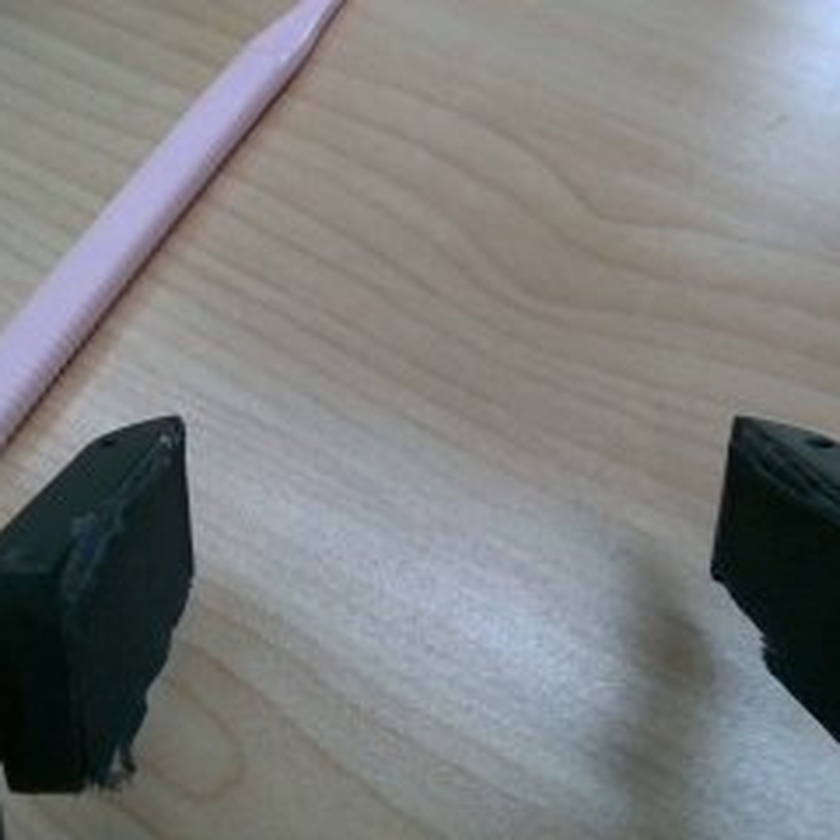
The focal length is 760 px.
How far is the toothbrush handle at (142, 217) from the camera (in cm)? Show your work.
Real size ≈ 1.2 cm
Endpoints: (116, 196), (165, 236)
Apparent size = √((165 - 116)² + (236 - 196)²) = 63 px
Depth = focal length × real size / apparent size = 760 × 1.2 / 63 = 14.5 cm
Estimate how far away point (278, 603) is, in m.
0.115
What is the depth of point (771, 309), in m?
0.141
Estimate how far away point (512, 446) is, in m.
0.128
